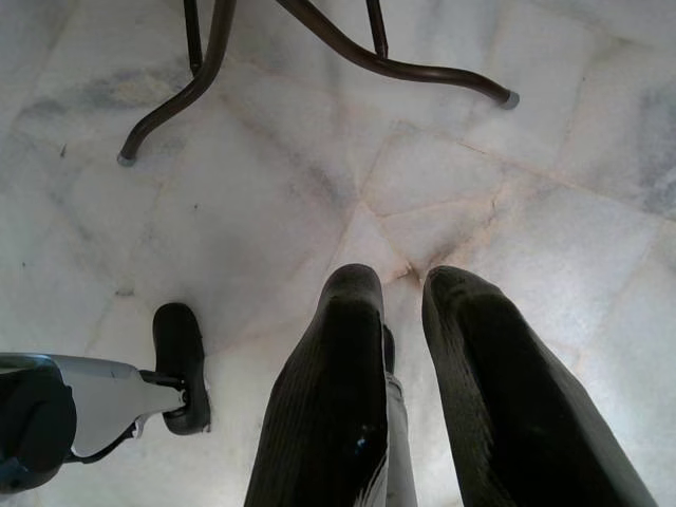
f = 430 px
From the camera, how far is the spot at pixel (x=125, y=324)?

68.8 centimetres, roughly.

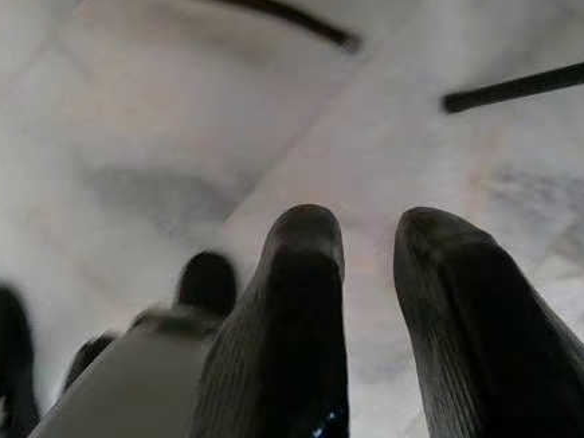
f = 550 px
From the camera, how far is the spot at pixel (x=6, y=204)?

66.2 centimetres, roughly.

